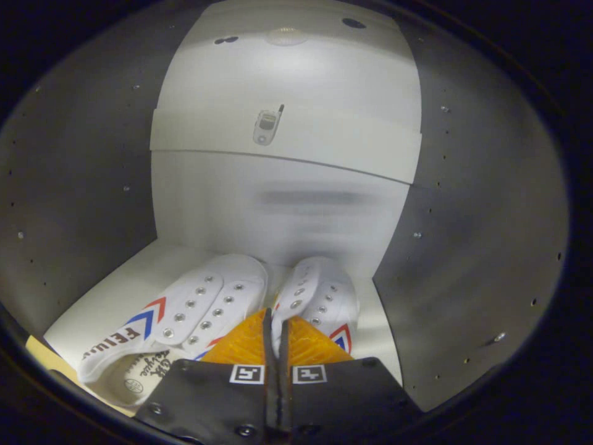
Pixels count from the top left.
When the spot at 411,237 and the spot at 432,167 are compared by camera distance, the farther is the spot at 411,237.
Measured from the camera, the spot at 317,118 is 19.0 centimetres away.
From the lens, the spot at 375,349 is about 15.0 centimetres away.
The spot at 332,135 appears at a camera distance of 19.6 centimetres.
From the viewpoint of this photo, the spot at 199,128 is 19.8 centimetres away.
The direct distance between the spot at 183,139 and the spot at 199,128 works out to 2.7 centimetres.
